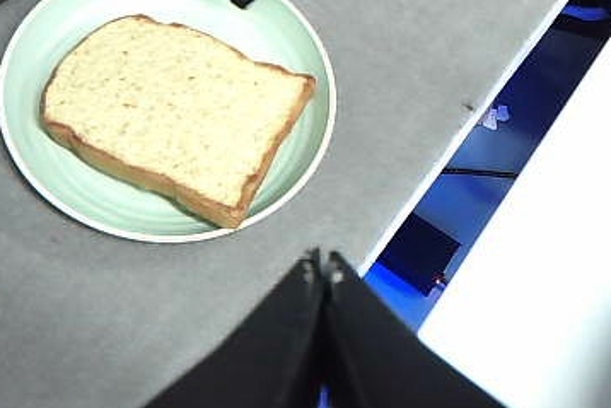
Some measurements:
The span of the bread from edge to edge is 0.142 m.
